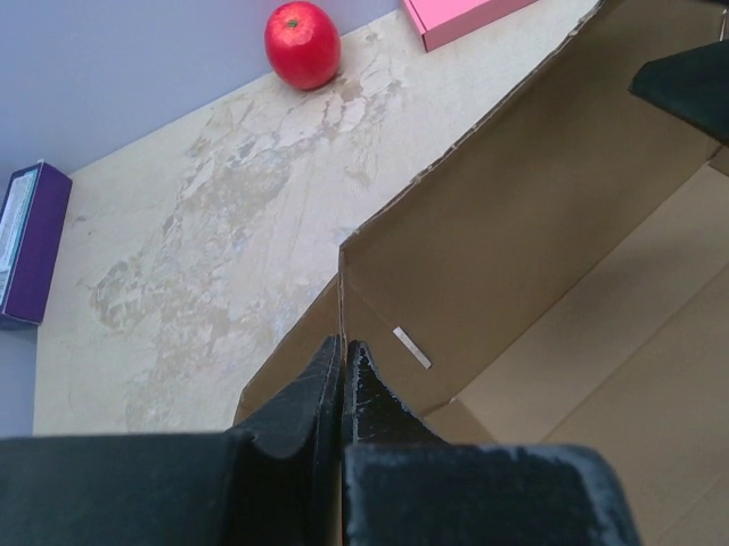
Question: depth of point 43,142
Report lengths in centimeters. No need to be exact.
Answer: 50cm

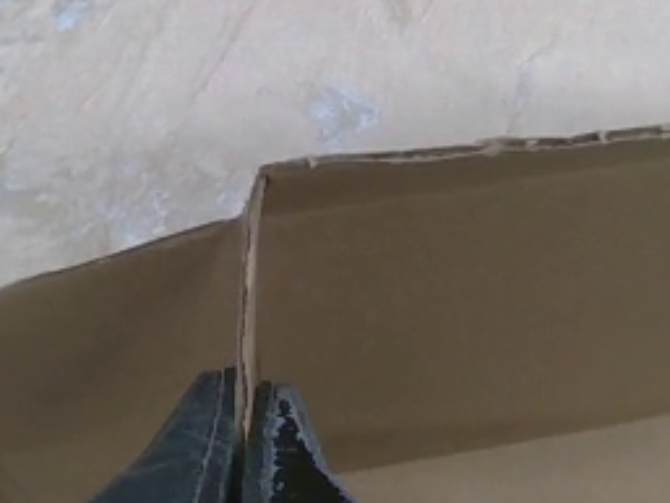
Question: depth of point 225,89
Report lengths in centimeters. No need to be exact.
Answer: 40cm

